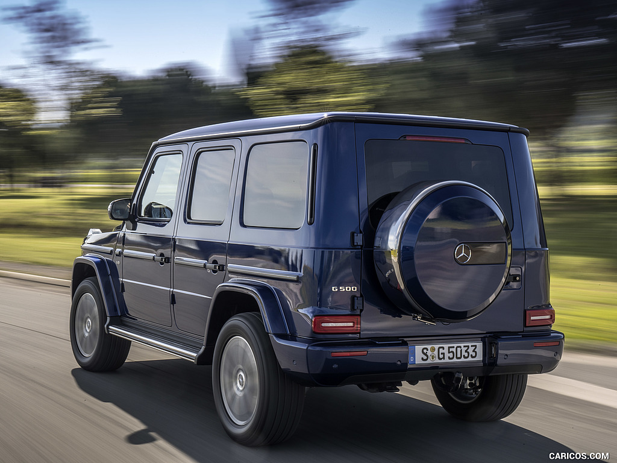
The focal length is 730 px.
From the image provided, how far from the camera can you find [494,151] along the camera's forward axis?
4605 mm

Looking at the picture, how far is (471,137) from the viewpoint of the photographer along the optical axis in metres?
4.54

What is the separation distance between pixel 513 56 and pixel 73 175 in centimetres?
2550

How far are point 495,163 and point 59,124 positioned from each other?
29050mm

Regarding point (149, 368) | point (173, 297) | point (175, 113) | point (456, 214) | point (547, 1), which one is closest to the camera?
point (456, 214)

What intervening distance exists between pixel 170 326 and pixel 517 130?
2845mm

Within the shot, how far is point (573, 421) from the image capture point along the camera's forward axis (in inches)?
192

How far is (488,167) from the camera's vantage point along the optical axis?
456 centimetres

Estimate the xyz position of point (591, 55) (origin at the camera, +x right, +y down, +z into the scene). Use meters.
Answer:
(7.05, -4.38, 18.09)

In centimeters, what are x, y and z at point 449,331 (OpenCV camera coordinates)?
(82, 58, 421)

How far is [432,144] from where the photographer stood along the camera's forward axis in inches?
173

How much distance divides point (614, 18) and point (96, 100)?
20.6 metres

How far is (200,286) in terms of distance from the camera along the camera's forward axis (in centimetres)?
497

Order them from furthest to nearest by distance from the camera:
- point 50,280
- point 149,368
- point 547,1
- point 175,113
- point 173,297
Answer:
point 175,113 → point 547,1 → point 50,280 → point 149,368 → point 173,297

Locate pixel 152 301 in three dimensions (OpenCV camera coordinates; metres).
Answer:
(-1.21, 0.54, 5.64)

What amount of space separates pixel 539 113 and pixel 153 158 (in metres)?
15.4

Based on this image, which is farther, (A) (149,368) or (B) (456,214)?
(A) (149,368)

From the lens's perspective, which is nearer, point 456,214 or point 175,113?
point 456,214

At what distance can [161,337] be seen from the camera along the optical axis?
539cm

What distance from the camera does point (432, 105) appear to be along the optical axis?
19.5 metres

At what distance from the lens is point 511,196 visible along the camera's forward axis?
4.60 metres

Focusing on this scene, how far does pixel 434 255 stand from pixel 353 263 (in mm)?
444

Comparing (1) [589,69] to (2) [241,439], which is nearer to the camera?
(2) [241,439]
